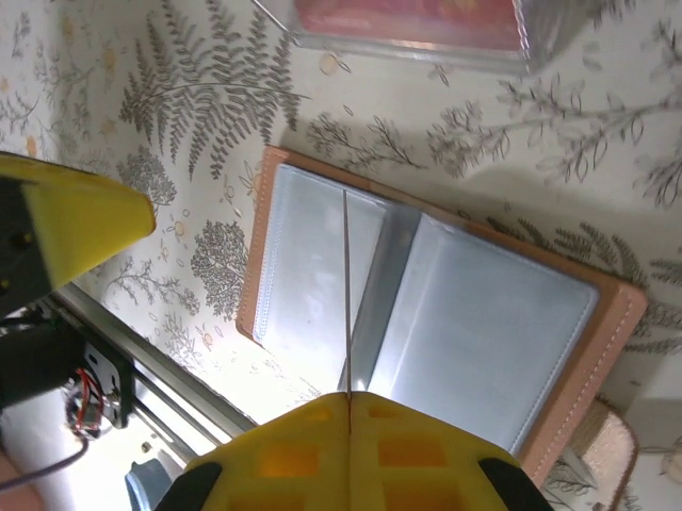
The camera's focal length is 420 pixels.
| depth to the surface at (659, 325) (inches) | 5 |
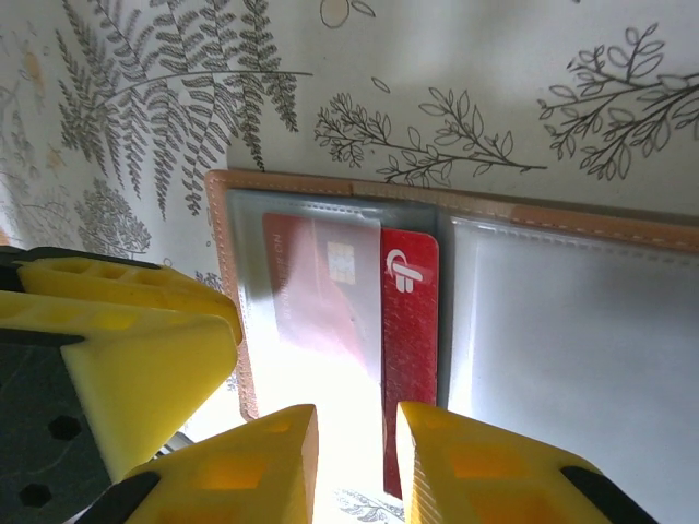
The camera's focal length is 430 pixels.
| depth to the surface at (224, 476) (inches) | 3 |
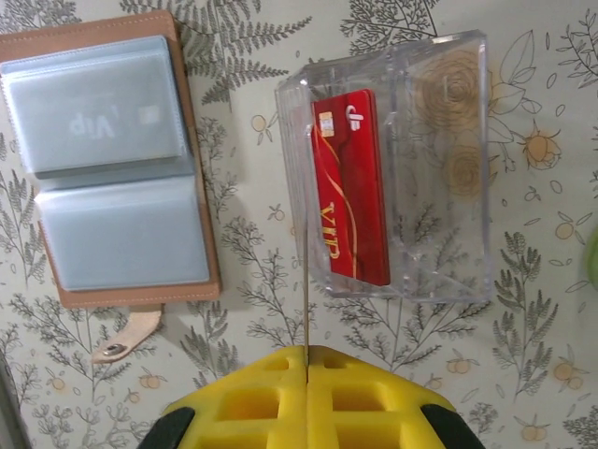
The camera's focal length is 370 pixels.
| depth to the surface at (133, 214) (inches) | 8 |
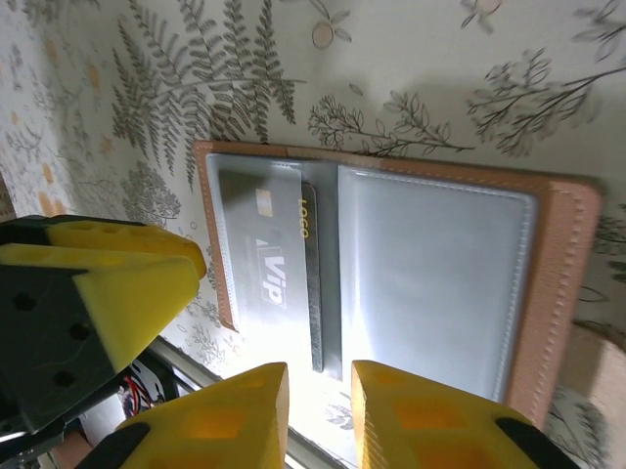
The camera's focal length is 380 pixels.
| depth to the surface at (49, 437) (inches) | 12 |
